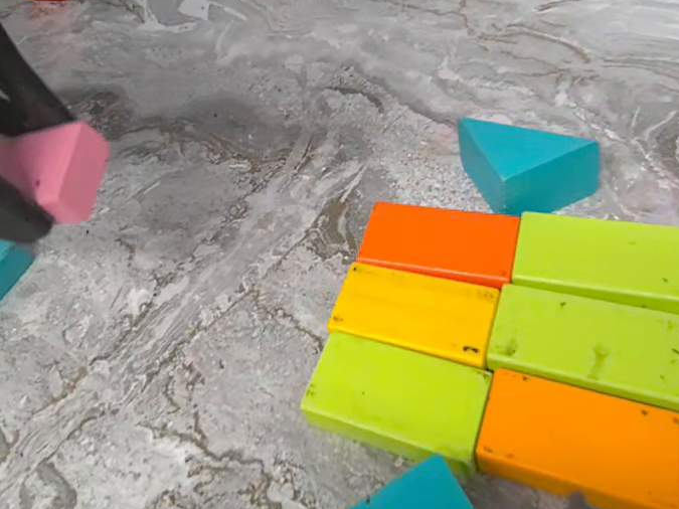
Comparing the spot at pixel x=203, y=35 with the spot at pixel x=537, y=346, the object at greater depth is the spot at pixel x=203, y=35.
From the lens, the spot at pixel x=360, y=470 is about 24 centimeters away.
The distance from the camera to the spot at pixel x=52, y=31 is 47 centimeters.
